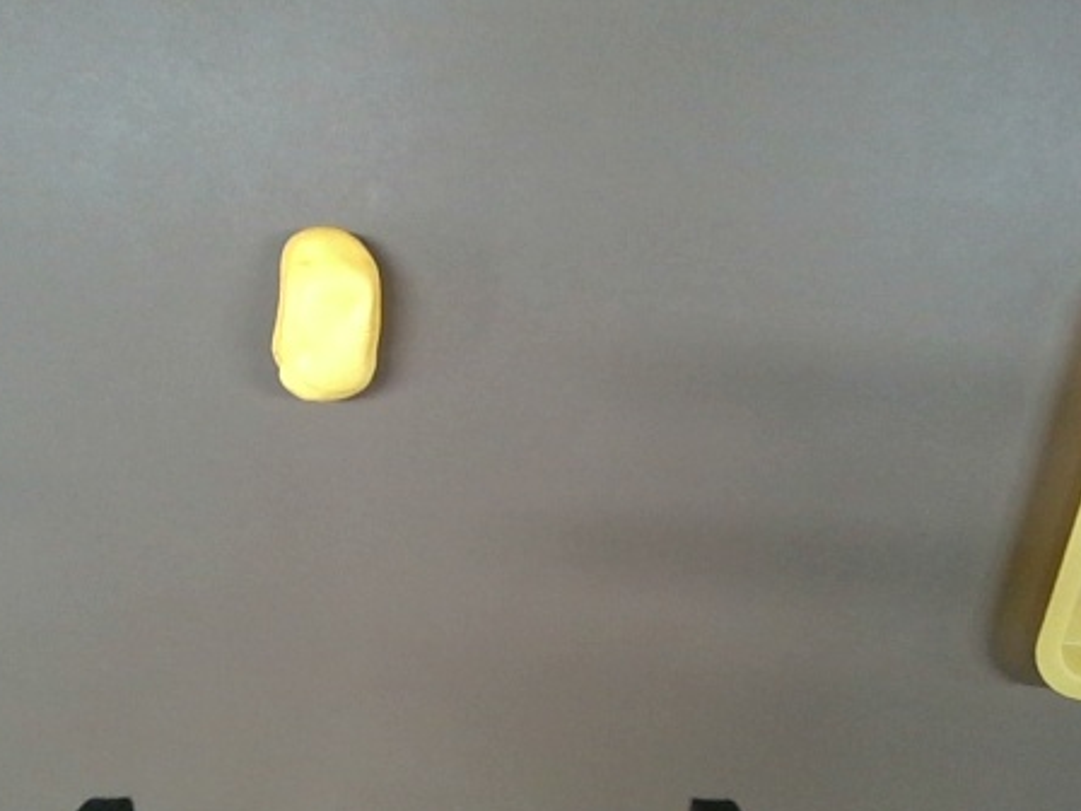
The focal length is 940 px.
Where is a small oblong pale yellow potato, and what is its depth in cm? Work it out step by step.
Position in the image: (329, 273)
Edges: (326, 228), (326, 399)
Size in the image = 399 - 228 = 171 px
Actual size ~ 9.1 cm
Depth = focal length * actual size / size in the image = 940 * 9.1 / 171 = 50.0 cm
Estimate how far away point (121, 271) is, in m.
0.54
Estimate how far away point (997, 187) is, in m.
0.50
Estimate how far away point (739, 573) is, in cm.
57.2
